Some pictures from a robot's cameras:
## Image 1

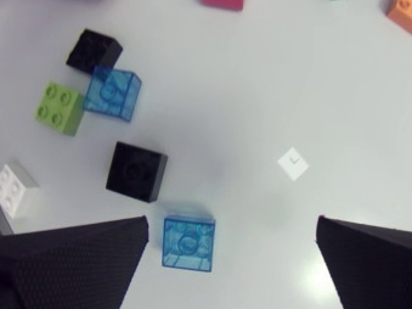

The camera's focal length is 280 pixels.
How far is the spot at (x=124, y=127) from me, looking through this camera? About 195 mm.
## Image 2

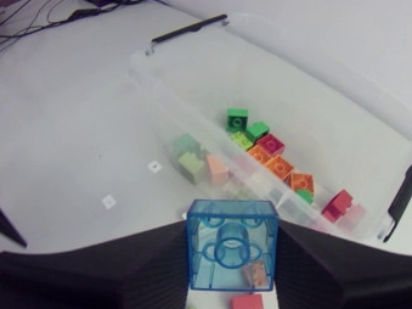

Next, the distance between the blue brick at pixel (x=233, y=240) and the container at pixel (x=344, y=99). Somewhere around 259 mm.
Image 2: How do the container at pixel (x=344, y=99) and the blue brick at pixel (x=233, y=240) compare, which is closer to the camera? The closer one is the blue brick.
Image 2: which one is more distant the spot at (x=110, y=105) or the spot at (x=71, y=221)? It would be the spot at (x=110, y=105).
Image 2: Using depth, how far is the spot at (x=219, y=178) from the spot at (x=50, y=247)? Close to 252 mm.
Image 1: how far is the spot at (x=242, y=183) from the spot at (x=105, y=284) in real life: Straight line: 127 mm.
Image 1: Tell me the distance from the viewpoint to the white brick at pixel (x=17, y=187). Approximately 179 mm.
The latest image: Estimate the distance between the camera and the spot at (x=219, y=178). The depth is 271 mm.
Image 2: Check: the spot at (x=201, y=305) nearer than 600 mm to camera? Yes.
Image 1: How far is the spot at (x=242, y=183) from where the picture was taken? Roughly 185 mm from the viewpoint.
